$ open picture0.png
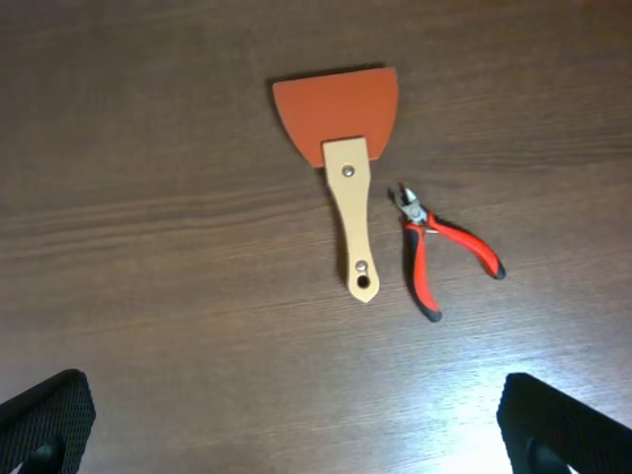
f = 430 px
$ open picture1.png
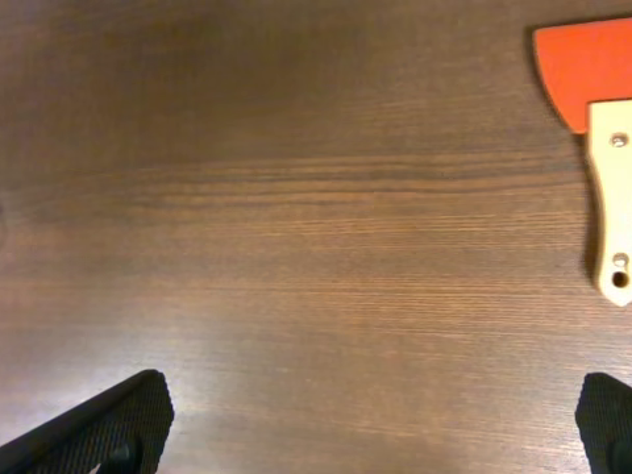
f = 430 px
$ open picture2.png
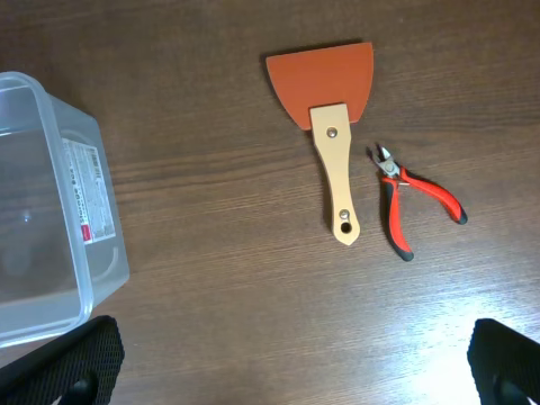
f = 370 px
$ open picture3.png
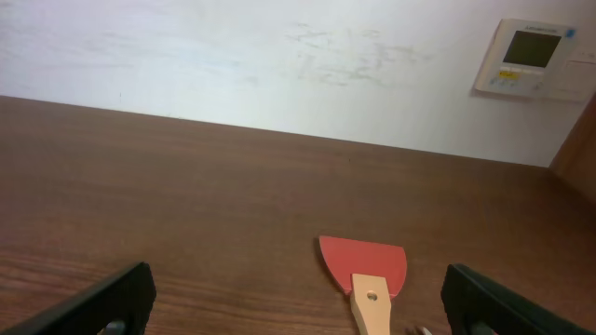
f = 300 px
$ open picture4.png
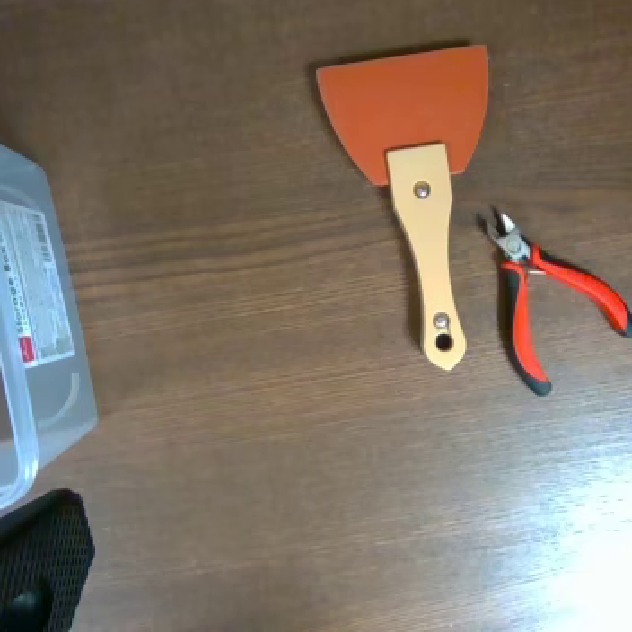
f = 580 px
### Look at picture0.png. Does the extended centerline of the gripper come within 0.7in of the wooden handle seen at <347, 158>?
no

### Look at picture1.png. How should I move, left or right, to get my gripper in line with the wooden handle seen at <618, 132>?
My answer: right.

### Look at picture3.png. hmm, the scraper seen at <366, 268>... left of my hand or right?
Going by the photo, right.

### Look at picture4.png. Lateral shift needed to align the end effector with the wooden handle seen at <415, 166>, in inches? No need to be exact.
About 1in to the right.

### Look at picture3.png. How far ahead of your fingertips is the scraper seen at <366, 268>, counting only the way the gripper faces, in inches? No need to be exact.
7in from the fingertips.

